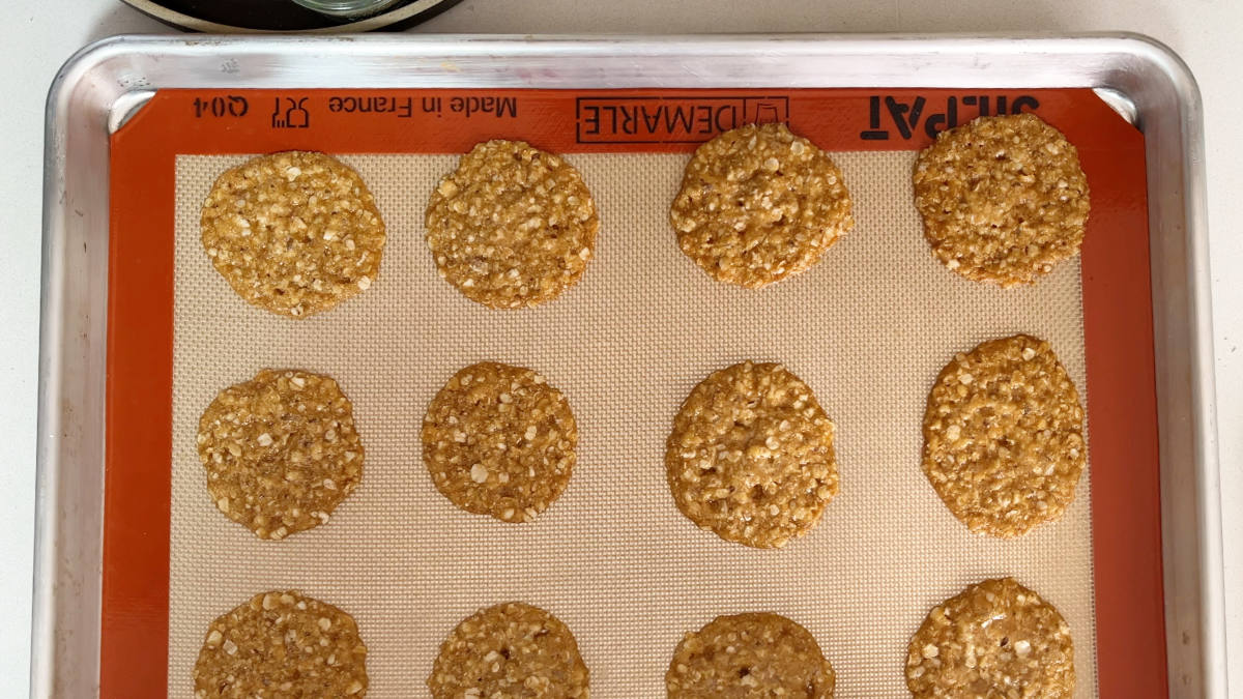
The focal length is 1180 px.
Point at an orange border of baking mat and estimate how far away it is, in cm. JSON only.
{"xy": [614, 134], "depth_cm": 33.8}
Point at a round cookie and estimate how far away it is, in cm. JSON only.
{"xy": [1003, 437], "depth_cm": 33.4}
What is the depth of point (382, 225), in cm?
33.7
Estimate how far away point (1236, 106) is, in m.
0.346
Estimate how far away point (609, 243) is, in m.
0.338
